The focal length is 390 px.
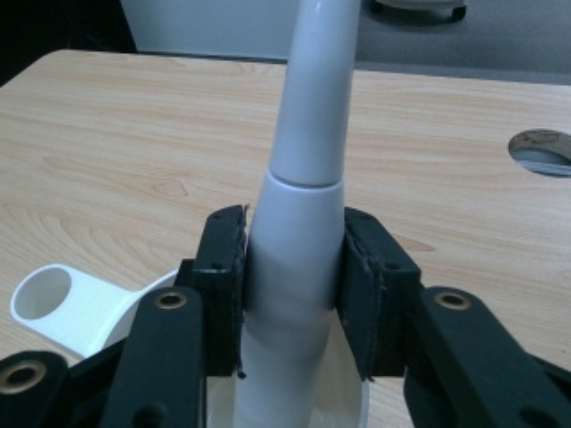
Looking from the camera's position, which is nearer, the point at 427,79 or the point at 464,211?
the point at 464,211

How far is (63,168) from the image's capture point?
1.055 ft

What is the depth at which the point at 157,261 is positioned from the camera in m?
0.248

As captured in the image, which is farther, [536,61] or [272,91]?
[536,61]

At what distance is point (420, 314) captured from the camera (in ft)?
0.231

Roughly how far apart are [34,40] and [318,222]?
140.3 cm

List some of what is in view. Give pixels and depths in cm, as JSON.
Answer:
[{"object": "stick", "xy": [298, 241], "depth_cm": 8.4}]

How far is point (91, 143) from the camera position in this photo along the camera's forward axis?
0.340 meters

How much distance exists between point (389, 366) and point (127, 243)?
0.733 ft

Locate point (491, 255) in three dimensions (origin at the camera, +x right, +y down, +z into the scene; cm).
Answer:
(11.7, 2.4, 22.9)

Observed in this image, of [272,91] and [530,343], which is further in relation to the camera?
[272,91]

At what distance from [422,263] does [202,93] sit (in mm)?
260

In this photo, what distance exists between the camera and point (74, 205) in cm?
29.0

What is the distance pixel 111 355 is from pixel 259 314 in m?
0.036

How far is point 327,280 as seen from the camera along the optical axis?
3.54 inches

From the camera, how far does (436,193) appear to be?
263 mm

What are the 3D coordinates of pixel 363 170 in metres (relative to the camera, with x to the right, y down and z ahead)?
(0.055, -0.031, 0.283)

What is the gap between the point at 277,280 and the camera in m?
0.087
